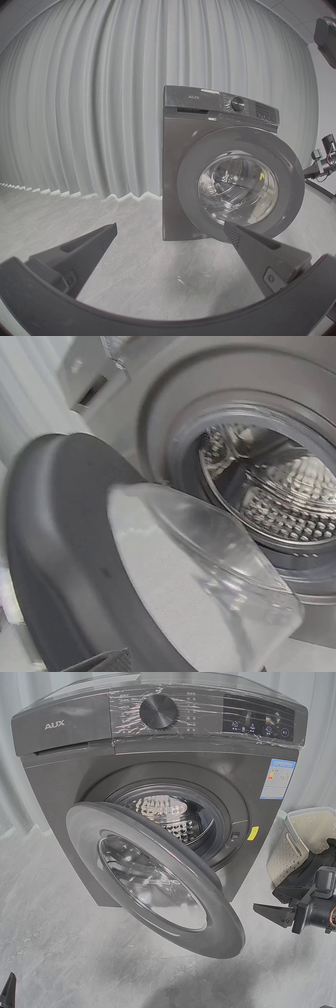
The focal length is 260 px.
What's farther from the viewpoint: the point at (293, 464) or the point at (92, 361)?

the point at (293, 464)

Tell me which of the drum located at (284, 488) and the point at (48, 368) is more distant from the lens.

the point at (48, 368)

At what distance from the camera does the point at (227, 388) appear?

27.9 centimeters

I want to know how far the point at (46, 388) is from the drum located at (284, 488).

158.6 centimeters

